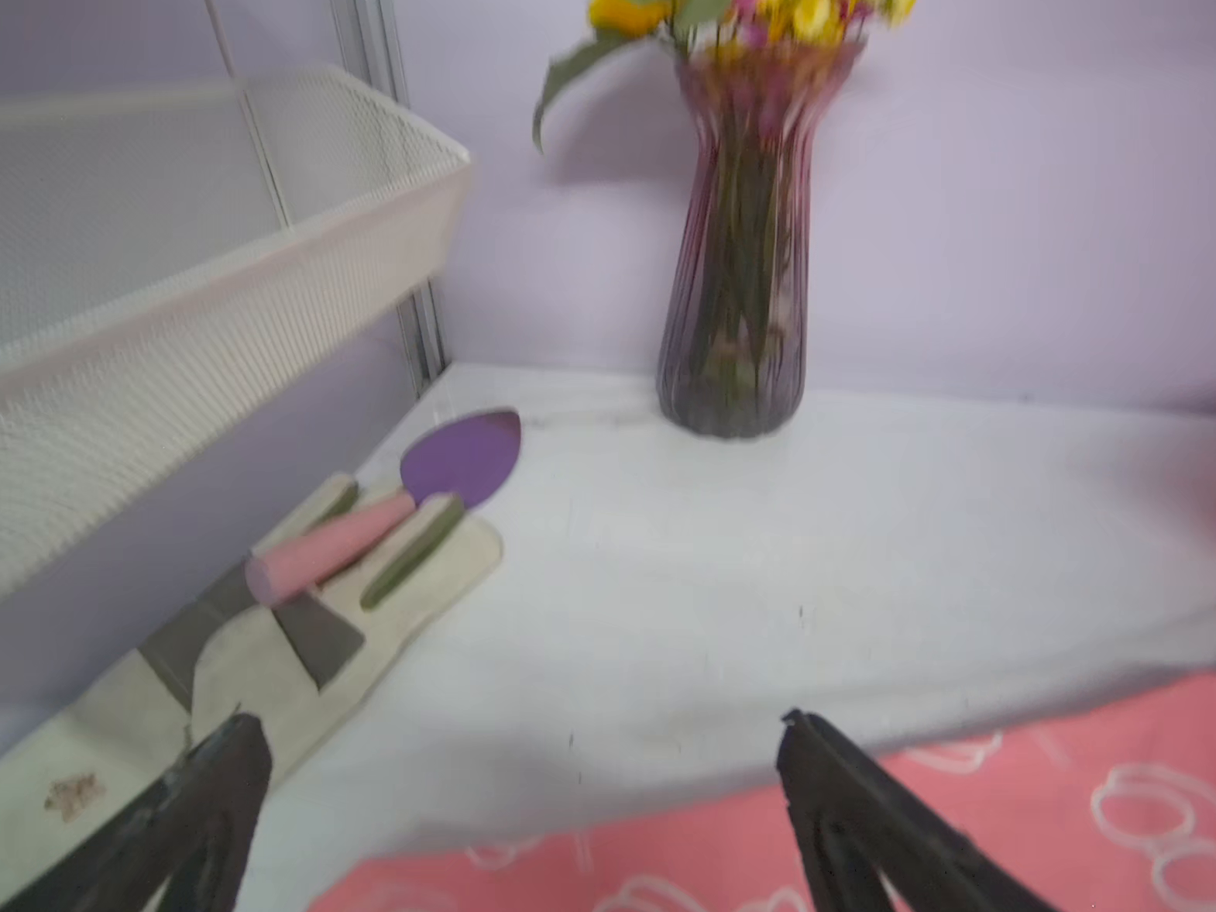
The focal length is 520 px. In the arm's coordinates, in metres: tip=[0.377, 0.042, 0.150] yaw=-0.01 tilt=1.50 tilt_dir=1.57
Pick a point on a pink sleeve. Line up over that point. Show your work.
Pink sleeve: at (1016, 816)
Spot straight below the gripper: below the image
Gap right in the image ≈ 0.167 m
Gap up in the image ≈ 0.043 m
Image right, in the arm's axes = (cos(yaw), sin(yaw)) = (cos(-0.01), sin(-0.01)) = (1.000, -0.010)
Image up, in the arm's axes = (-sin(yaw), cos(yaw)) = (0.010, 1.000)
Move = gap right × image right + gap up × image up = 0.167 × (1.000, -0.010) + 0.043 × (0.010, 1.000) = (0.167, 0.041) m
New position = tip + move = (0.377, 0.042) + (0.167, 0.041) = (0.544, 0.083) m
Distance to move = √(0.167² + 0.041²) = 0.172 m
Lined up before the move (within 0.02 m)? 0.172 ≥ 0.02, so no
